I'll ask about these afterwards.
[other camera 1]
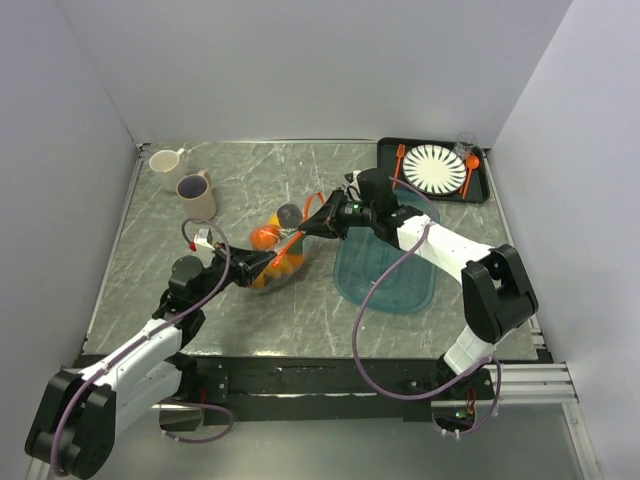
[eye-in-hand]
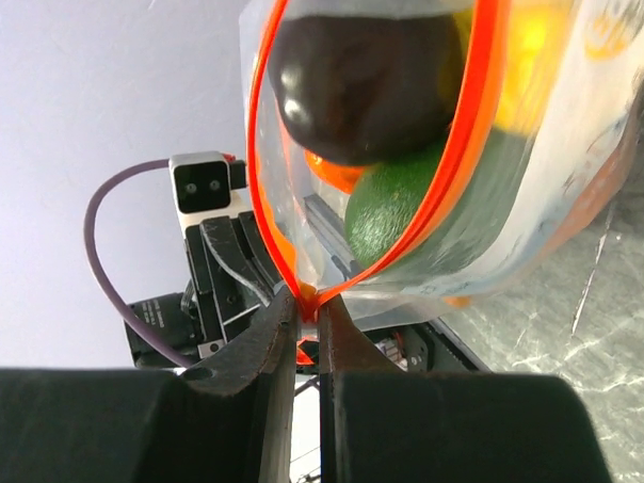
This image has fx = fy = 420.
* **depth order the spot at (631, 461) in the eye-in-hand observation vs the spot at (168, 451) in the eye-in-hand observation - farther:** spot at (631, 461) in the eye-in-hand observation
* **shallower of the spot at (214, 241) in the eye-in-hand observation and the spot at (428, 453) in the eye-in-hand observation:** spot at (428, 453) in the eye-in-hand observation
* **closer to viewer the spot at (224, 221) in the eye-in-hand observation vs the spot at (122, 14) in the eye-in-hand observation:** spot at (224, 221) in the eye-in-hand observation
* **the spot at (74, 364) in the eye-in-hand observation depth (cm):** 75
